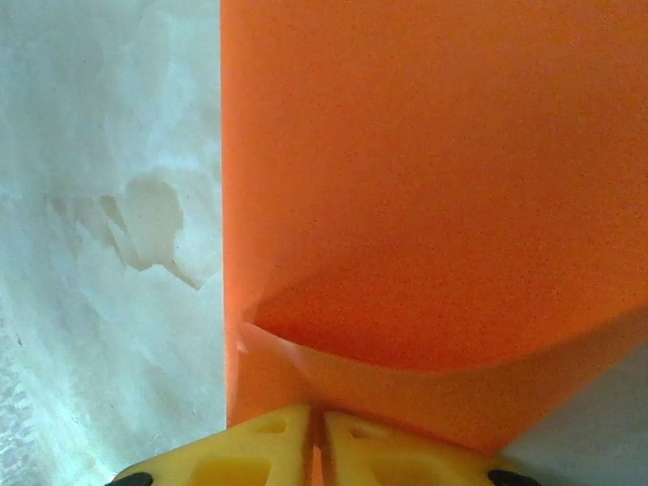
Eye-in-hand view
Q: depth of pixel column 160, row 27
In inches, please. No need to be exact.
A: 4 in.
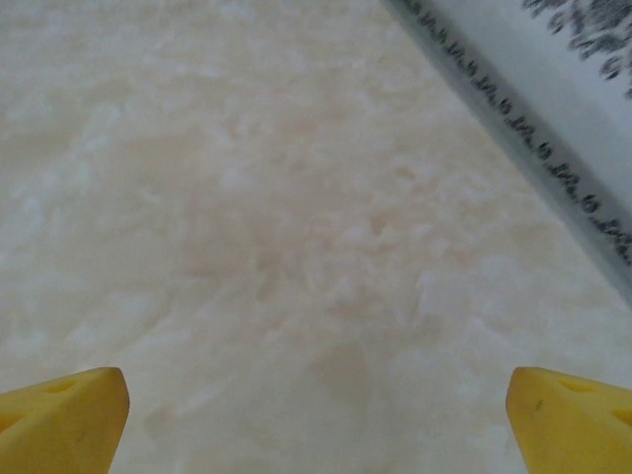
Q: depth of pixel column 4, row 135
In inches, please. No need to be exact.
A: 10 in.
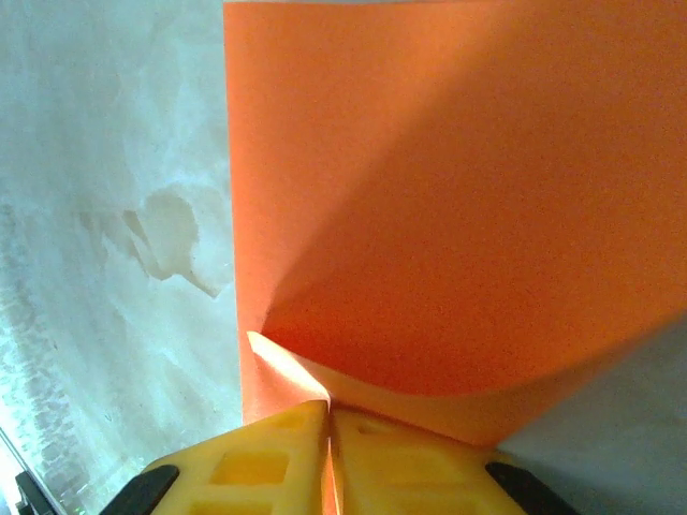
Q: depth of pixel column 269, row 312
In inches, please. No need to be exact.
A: 4 in.
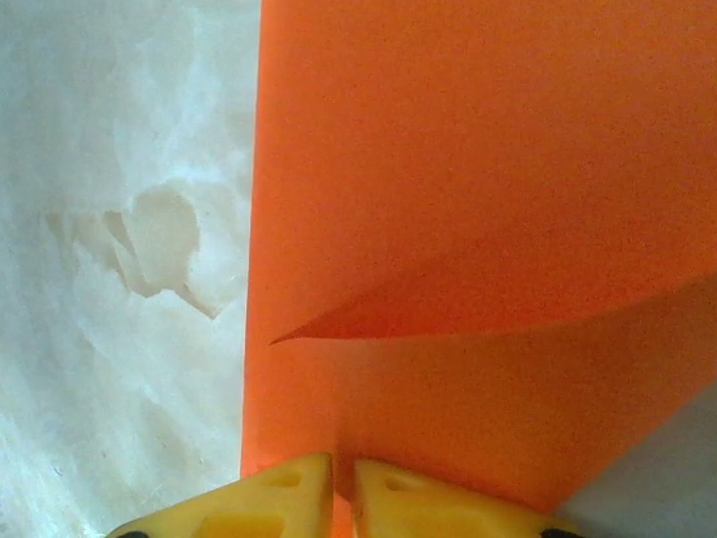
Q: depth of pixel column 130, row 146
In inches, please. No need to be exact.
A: 5 in.
